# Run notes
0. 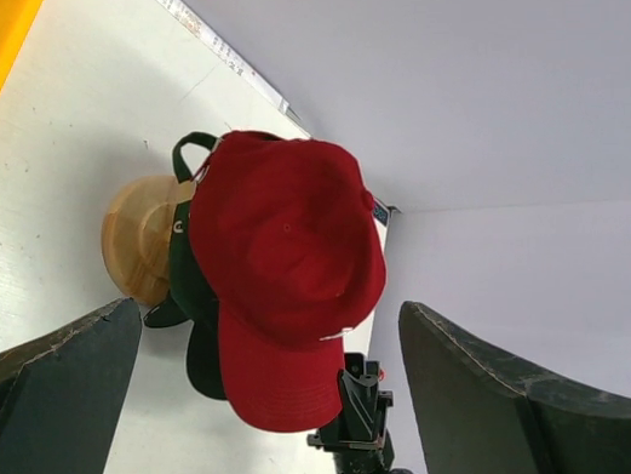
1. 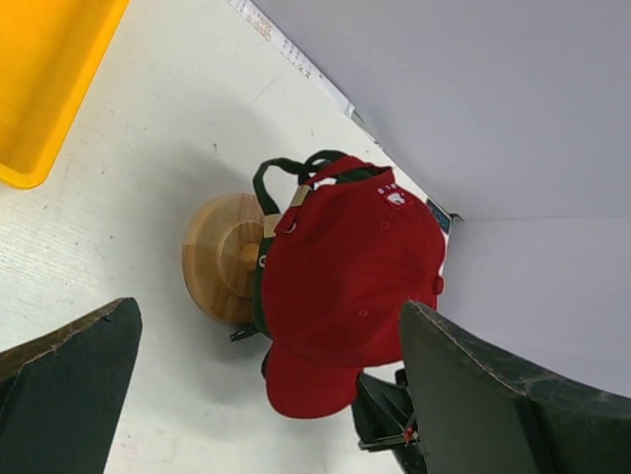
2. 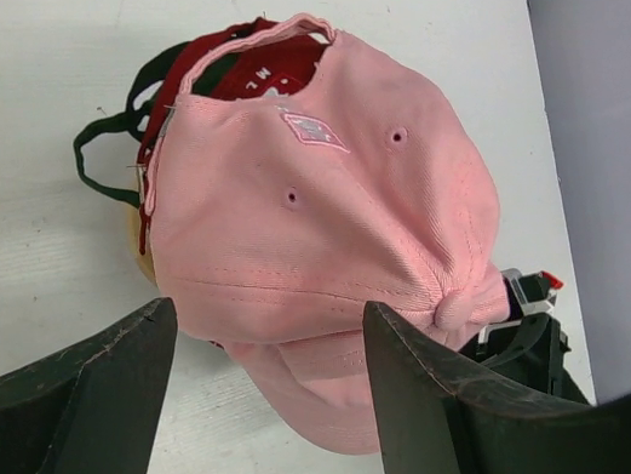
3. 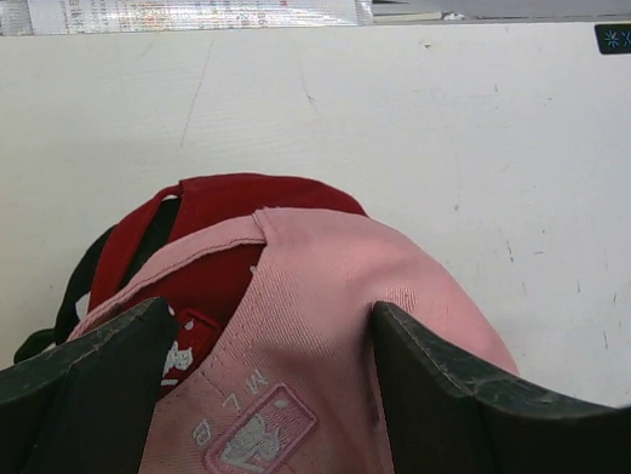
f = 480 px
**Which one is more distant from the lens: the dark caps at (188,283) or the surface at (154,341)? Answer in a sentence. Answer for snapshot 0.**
As for the dark caps at (188,283) and the surface at (154,341), the farther away is the surface at (154,341).

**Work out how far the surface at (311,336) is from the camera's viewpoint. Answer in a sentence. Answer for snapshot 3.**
The surface at (311,336) has a depth from the camera of 137 mm.

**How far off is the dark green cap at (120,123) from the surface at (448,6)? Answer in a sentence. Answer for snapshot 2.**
Going straight from the surface at (448,6) to the dark green cap at (120,123) covers 511 mm.

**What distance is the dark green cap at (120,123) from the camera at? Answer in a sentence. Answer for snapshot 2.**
The photo places the dark green cap at (120,123) at a depth of 248 mm.

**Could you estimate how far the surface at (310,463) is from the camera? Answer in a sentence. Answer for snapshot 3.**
The range from the camera to the surface at (310,463) is 141 mm.

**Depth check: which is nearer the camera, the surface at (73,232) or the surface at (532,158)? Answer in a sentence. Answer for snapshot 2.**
Of the surface at (73,232) and the surface at (532,158), the one in front from the camera's view is the surface at (73,232).

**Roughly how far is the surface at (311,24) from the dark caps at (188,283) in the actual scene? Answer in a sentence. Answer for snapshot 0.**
The real-world distance between the surface at (311,24) and the dark caps at (188,283) is approximately 379 mm.

